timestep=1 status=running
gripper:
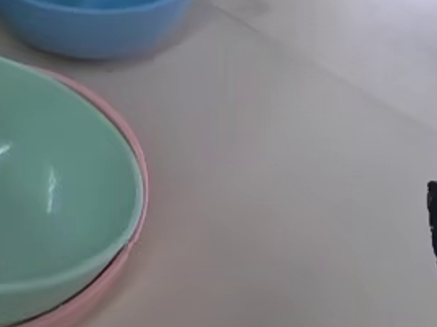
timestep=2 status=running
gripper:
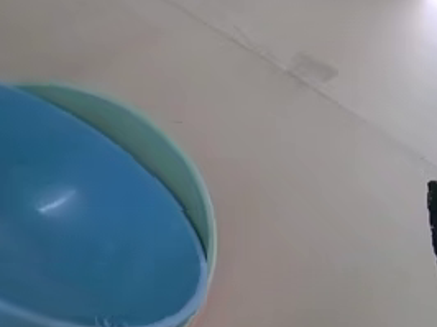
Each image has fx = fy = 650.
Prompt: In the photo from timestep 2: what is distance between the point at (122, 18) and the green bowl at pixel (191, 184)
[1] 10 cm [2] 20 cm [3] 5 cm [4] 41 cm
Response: [2] 20 cm

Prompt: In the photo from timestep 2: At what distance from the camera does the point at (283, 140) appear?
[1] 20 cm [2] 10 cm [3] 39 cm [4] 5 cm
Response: [3] 39 cm

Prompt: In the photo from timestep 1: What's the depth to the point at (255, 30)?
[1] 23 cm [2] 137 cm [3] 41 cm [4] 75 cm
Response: [3] 41 cm

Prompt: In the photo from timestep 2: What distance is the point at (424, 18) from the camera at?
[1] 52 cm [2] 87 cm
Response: [1] 52 cm

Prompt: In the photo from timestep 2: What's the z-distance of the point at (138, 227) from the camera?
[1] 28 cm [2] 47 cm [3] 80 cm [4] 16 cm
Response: [1] 28 cm

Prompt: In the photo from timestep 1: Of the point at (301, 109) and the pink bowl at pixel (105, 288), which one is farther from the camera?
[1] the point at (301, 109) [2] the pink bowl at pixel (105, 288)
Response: [1] the point at (301, 109)

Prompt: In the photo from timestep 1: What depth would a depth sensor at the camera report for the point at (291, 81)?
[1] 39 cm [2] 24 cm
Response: [1] 39 cm

